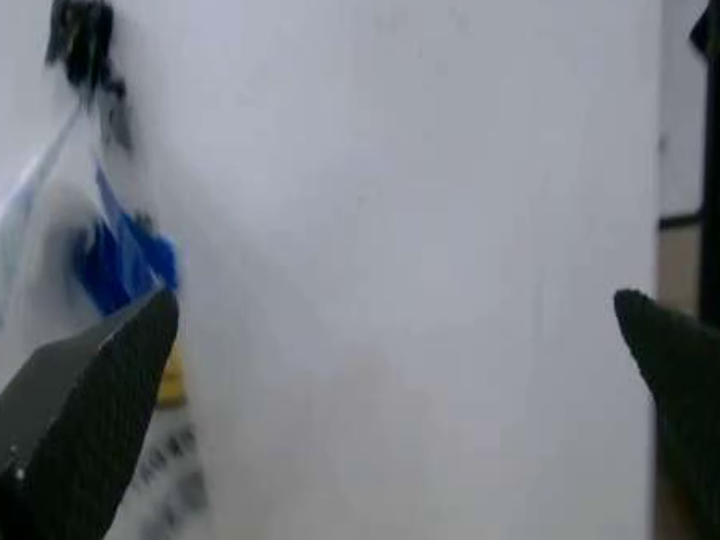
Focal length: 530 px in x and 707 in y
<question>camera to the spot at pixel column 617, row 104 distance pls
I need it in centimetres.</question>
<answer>49.9 centimetres</answer>
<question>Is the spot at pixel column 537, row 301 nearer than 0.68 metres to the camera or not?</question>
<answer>yes</answer>
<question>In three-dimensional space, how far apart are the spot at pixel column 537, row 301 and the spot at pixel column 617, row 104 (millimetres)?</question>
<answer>155 millimetres</answer>
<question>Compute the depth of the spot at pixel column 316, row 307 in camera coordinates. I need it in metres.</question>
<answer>0.493 metres</answer>
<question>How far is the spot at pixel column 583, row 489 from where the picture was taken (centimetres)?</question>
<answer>54.4 centimetres</answer>
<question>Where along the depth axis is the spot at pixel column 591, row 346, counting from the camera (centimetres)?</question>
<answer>52.5 centimetres</answer>
